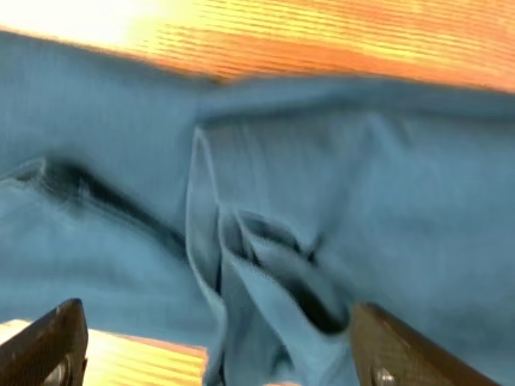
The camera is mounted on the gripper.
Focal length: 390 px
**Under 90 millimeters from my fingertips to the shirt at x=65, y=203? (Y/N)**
N

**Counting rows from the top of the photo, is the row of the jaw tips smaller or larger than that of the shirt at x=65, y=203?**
larger

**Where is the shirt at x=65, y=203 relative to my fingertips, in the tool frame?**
left 93 millimeters, then down 34 millimeters, then forward 122 millimeters

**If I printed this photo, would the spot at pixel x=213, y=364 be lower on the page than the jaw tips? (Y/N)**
Y

